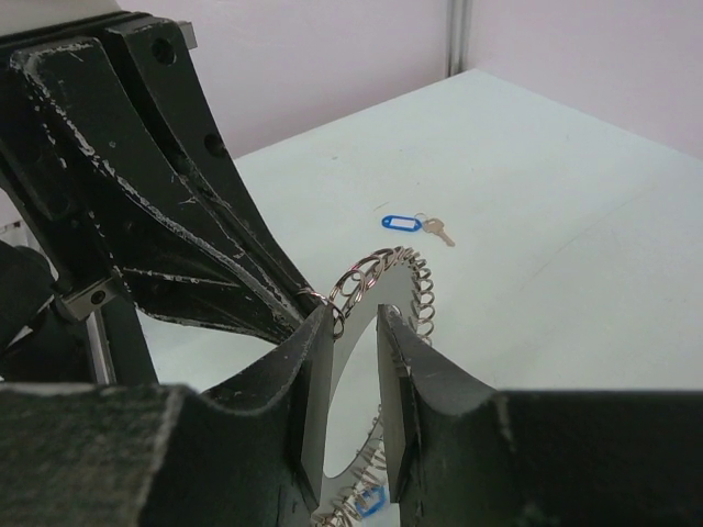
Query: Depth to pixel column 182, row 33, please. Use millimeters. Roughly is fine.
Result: Approximately 144mm
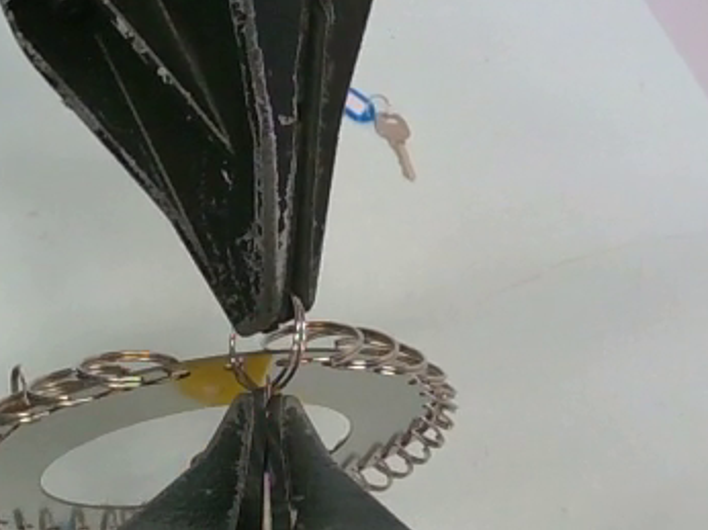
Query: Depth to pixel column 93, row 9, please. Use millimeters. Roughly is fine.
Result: Approximately 157mm
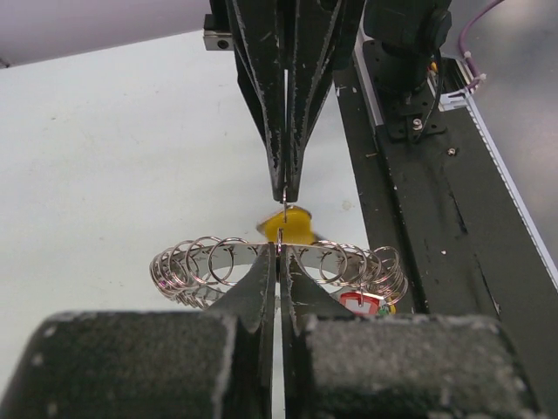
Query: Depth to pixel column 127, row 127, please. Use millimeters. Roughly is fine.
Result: Approximately 524mm
